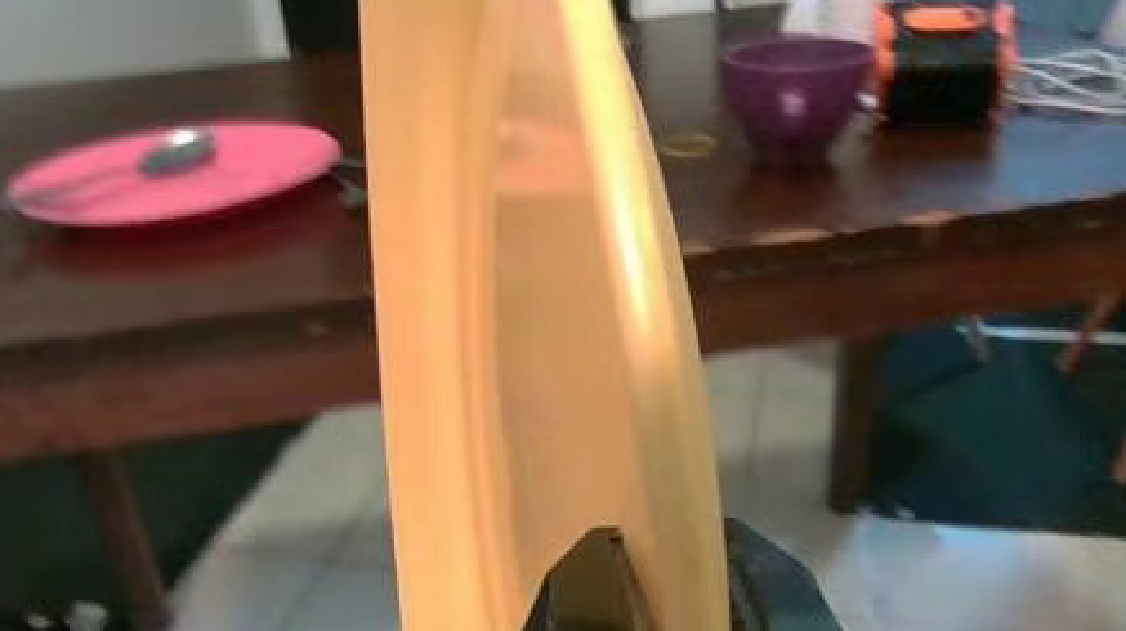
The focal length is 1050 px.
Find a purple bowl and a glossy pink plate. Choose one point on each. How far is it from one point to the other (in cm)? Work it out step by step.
Purple bowl: at (792, 112), depth ≈ 60.6 cm
Glossy pink plate: at (83, 189), depth ≈ 63.7 cm
Gap across the image ≈ 42.9 cm
Depth gap = 63.7 - 60.6 = 3.1 cm
Total distance = √(gap across the image² + depth gap²) = √(42.9² + 3.1²) = 43.0 cm
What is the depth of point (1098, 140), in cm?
63.4
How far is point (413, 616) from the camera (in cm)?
20.0
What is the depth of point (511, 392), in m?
0.17
